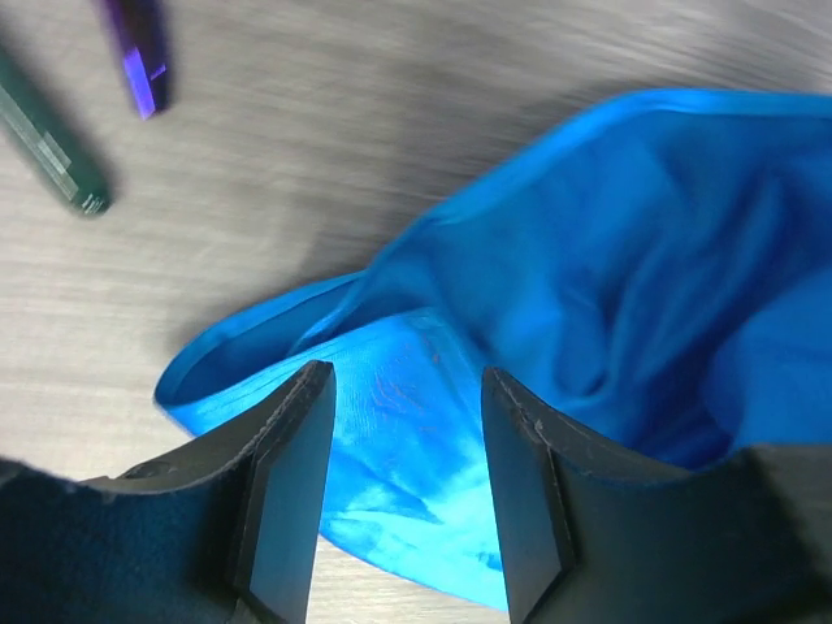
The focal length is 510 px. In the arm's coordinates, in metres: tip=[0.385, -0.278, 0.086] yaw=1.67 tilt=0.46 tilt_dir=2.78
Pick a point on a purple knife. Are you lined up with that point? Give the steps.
Purple knife: at (137, 22)
Where the gripper would land: (392, 340)
Error right in the image: about -0.067 m
Error up in the image: about 0.093 m
Image right, in the arm's axes = (cos(yaw), sin(yaw)) = (cos(1.67), sin(1.67)) = (-0.099, 0.995)
Image up, in the arm's axes = (-sin(yaw), cos(yaw)) = (-0.995, -0.099)
Move = error right * image right + error up * image up = -0.067 * (-0.099, 0.995) + 0.093 * (-0.995, -0.099) = (-0.086, -0.076) m
Goal = tip + move = (0.385, -0.278) + (-0.086, -0.076) = (0.299, -0.354) m
Distance to move = sqrt((-0.086)^2 + (-0.076)^2) = 0.115 m
Lined up (within 0.02 m)? 0.115 >= 0.02, so no
